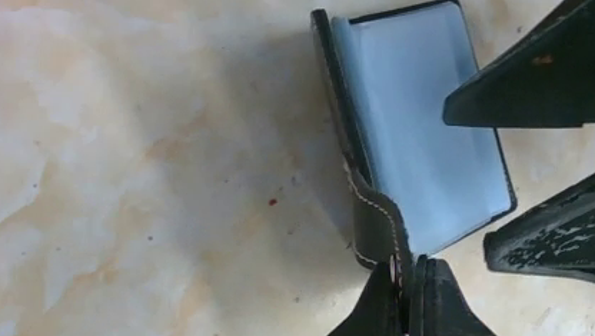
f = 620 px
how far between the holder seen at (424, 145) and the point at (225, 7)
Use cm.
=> 9.1 cm
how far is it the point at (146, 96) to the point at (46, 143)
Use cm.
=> 3.5 cm
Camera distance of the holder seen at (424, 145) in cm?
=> 24.6 cm
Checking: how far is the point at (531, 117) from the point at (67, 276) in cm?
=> 17.8 cm
